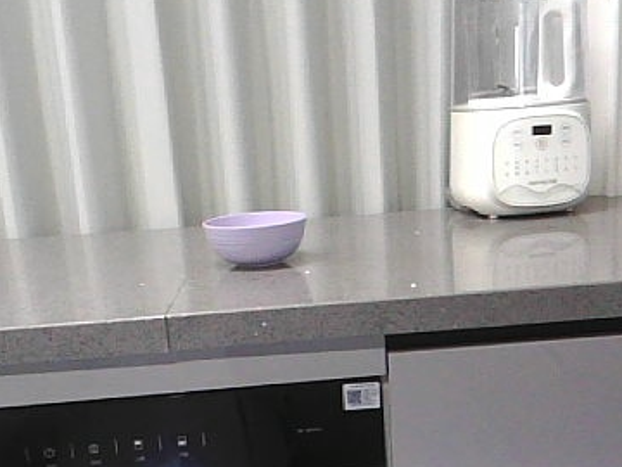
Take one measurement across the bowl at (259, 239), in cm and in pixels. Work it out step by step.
Actual size ≈ 11.6 cm
Edges: (208, 239), (301, 239)
Apparent size = 301 - 208 = 93 px
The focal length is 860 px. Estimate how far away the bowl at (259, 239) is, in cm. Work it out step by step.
Depth = focal length · actual size / apparent size = 860 · 11.6 / 93 = 107.3 cm
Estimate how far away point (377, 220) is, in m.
1.375
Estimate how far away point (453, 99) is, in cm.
143.2
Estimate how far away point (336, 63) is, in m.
1.444
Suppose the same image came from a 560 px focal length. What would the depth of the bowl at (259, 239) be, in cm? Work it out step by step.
Depth = focal length · actual size / apparent size = 560 · 11.6 / 93 = 69.8 cm
